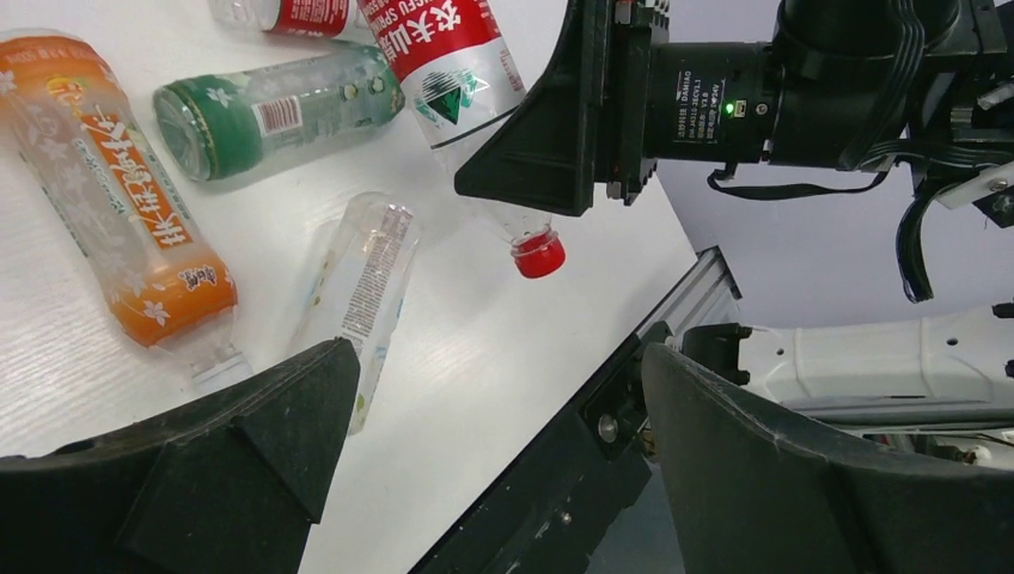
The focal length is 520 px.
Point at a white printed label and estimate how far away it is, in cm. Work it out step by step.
Location: (280, 114)
Opposite edges: (258, 121), (300, 109)
Size in the image = √((300 − 258)² + (121 − 109)²) = 44 px
True size ≈ 3.1 cm
Distance from the camera = focal length × true size / size in the image = 520 × 3.1 / 44 = 36.6 cm
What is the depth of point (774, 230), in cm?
75.1
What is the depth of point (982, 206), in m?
0.234
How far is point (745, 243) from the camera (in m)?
0.786
